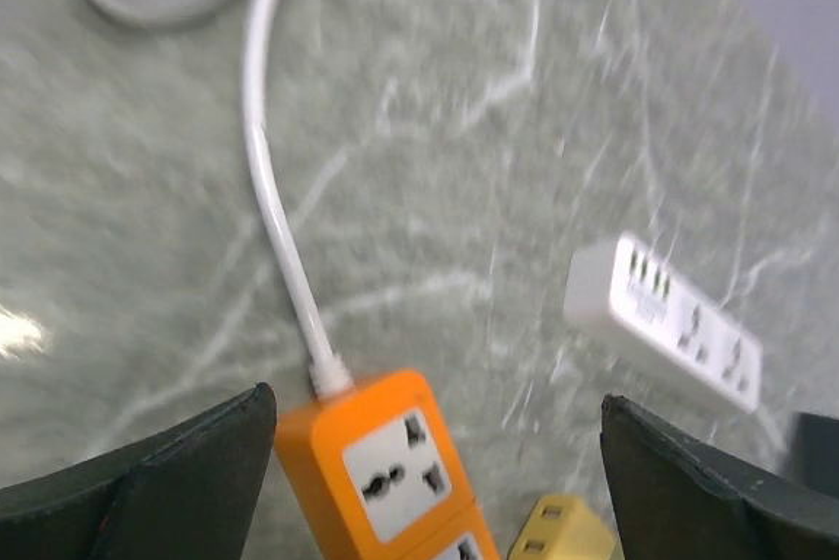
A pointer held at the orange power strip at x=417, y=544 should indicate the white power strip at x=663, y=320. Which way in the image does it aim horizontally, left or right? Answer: Right.
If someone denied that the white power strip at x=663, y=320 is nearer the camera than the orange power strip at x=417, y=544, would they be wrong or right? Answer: Right.
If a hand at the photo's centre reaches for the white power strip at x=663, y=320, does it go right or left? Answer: Right.
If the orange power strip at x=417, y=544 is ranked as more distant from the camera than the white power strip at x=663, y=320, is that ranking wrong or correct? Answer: Wrong.
